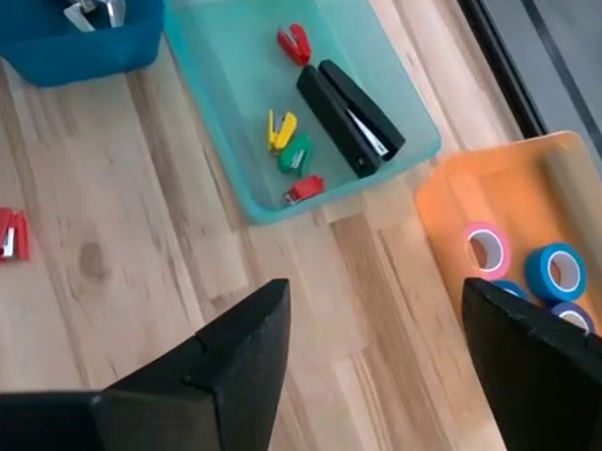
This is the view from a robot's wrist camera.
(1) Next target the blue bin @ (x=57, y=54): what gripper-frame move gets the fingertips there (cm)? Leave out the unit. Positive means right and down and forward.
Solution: [-22.8, -6.0, 25.9]
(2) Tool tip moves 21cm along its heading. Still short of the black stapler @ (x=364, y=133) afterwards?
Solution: Yes
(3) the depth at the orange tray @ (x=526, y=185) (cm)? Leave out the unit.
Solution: 50.0
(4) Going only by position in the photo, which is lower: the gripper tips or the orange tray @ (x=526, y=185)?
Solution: The gripper tips
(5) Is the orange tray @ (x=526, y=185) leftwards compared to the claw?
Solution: No
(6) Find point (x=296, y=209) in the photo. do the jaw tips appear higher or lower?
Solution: Lower
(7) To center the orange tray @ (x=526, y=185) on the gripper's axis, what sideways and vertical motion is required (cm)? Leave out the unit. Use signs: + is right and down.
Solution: [20.4, 8.2]
